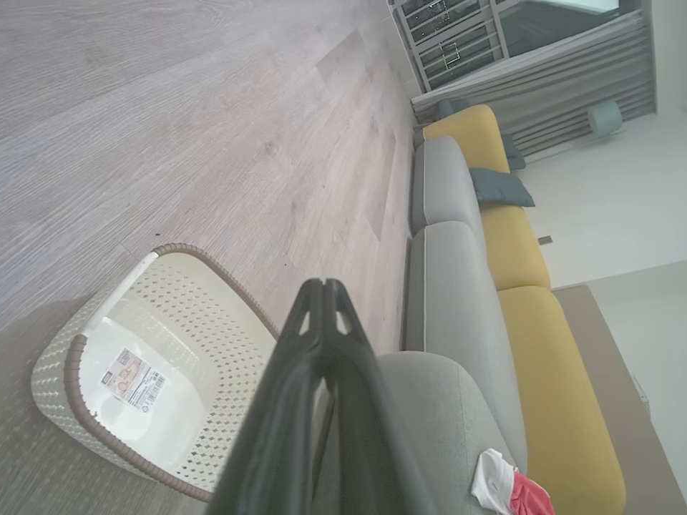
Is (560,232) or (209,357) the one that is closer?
(209,357)

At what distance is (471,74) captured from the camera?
3.792 meters

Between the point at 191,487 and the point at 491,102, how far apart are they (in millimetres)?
4274

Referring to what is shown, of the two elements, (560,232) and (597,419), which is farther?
(560,232)

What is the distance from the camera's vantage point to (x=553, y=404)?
1620 mm

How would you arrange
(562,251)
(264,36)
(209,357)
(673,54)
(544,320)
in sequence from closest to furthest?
(209,357), (264,36), (544,320), (562,251), (673,54)

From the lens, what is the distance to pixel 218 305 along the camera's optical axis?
0.514 metres

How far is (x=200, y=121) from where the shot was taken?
737 mm

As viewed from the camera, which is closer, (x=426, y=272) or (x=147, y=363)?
(x=147, y=363)

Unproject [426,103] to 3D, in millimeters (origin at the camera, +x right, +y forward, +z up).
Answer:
(885, 3747, 1672)

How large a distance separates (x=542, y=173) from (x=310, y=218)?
3464mm

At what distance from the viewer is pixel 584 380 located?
1.684 metres

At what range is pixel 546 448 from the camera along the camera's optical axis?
59.08 inches

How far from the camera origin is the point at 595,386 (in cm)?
193.7

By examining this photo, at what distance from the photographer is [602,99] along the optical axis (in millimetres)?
3522

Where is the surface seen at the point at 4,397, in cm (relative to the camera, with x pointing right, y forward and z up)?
(-36.5, 35.2, -15.2)

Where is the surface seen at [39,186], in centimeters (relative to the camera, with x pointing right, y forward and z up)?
(-40.0, 43.3, 9.4)

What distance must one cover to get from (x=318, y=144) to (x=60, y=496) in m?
1.152

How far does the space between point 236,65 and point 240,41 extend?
0.109 meters

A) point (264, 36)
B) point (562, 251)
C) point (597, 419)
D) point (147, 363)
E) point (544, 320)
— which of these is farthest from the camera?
point (562, 251)

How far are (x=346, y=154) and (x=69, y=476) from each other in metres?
1.375

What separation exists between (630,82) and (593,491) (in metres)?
3.827

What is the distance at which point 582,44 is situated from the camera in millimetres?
3248
